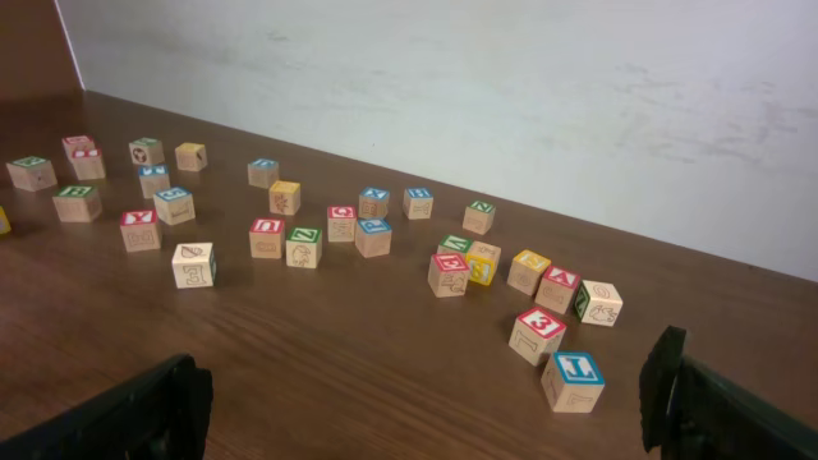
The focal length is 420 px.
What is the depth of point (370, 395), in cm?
29.6
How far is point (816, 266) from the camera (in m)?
0.505
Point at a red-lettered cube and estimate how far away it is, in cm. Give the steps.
Position in the image: (450, 270)
Edges: (449, 253), (449, 295)
Apparent size = 295 - 253 = 42 px
Actual size ~ 4.1 cm
Depth = focal length * actual size / apparent size = 420 * 4.1 / 42 = 41.0 cm
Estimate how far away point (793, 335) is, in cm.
41.0
